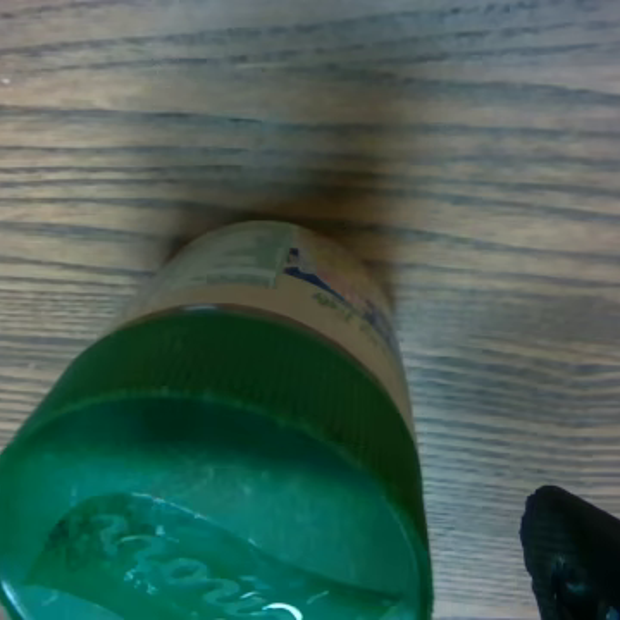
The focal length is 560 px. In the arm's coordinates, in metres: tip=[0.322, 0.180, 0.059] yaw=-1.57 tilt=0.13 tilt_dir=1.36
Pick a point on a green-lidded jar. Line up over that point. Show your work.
Green-lidded jar: at (202, 496)
Going straight down, the gripper lands at: (255, 511)
Error right in the picture ≈ -0.005 m
Error up in the picture ≈ 0.017 m
Picture right, in the arm's axes = (cos(yaw), sin(yaw)) = (cos(-1.57), sin(-1.57)) = (0.001, -1.000)
Picture up, in the arm's axes = (-sin(yaw), cos(yaw)) = (1.000, 0.001)
Move = error right · picture right + error up · picture up = -0.005 · (0.001, -1.000) + 0.017 · (1.000, 0.001) = (0.017, 0.005) m
Target = tip + move = (0.322, 0.180) + (0.017, 0.005) = (0.339, 0.185) m
Length of the move = √(0.017² + 0.005²) = 0.018 m
Already lined up (within 0.02 m)? 0.018 < 0.02, so yes
